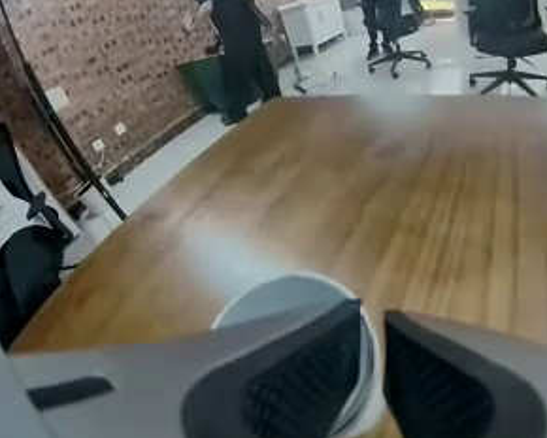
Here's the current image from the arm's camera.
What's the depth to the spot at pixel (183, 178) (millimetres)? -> 517 millimeters
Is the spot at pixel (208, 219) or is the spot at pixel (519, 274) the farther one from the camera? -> The spot at pixel (208, 219)
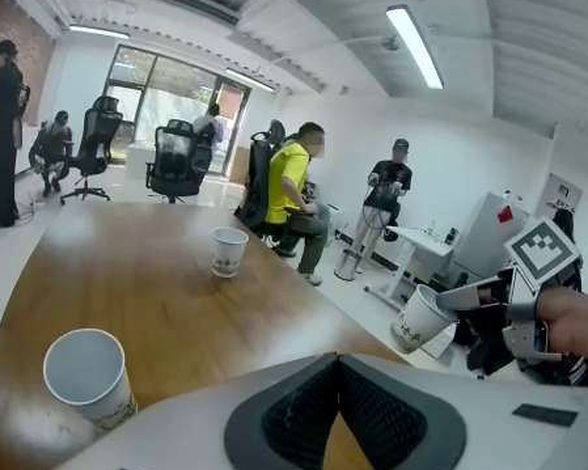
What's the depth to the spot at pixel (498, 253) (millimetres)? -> 1409 millimeters
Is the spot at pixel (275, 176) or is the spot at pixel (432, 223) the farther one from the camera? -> The spot at pixel (432, 223)
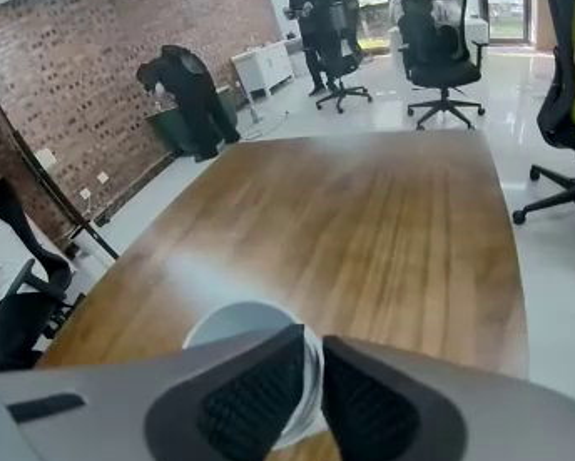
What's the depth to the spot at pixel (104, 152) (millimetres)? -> 2412 millimeters
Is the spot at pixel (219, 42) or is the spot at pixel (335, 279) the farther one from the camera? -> The spot at pixel (219, 42)
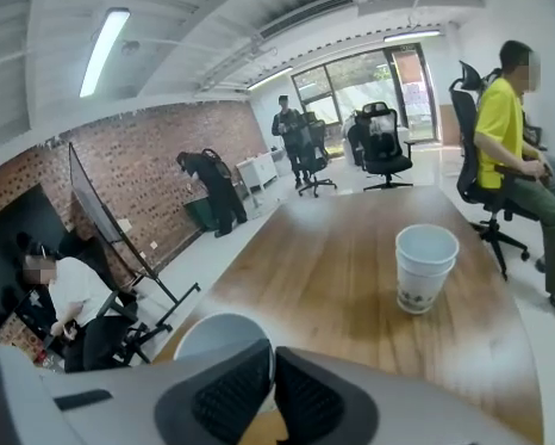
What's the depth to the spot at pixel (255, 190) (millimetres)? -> 4499 millimeters
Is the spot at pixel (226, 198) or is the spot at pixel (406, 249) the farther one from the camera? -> The spot at pixel (226, 198)
